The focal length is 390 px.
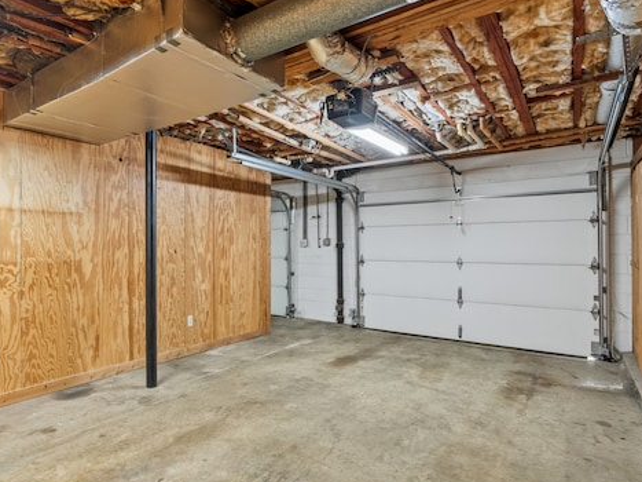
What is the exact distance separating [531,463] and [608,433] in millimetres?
805

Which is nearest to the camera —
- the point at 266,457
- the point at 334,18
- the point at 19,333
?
the point at 334,18

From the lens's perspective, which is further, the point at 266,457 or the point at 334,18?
the point at 266,457

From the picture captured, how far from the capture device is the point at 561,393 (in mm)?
3535

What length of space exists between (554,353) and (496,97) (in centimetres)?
312

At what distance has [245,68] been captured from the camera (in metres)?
2.05

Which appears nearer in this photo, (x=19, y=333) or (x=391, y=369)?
(x=19, y=333)

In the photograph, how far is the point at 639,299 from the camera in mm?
4089

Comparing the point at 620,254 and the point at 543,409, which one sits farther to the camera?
the point at 620,254

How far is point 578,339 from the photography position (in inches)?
189

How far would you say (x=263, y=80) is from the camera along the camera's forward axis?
223 centimetres

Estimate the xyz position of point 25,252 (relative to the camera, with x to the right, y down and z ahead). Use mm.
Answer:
(-2398, 95, 2929)

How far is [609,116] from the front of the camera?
136 inches

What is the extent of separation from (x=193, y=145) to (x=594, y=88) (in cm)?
376

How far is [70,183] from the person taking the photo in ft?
10.7

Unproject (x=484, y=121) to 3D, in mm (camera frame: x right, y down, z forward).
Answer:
(1520, -1126, 3964)

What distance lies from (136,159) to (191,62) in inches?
88.0

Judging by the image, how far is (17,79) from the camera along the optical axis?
2596mm

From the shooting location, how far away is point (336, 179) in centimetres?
607

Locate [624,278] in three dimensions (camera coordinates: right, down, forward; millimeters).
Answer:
(3270, 416, 4732)

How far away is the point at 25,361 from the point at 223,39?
290 centimetres

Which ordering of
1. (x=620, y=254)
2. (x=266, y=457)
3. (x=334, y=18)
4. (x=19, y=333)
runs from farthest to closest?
(x=620, y=254), (x=19, y=333), (x=266, y=457), (x=334, y=18)

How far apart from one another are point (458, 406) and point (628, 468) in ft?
3.28
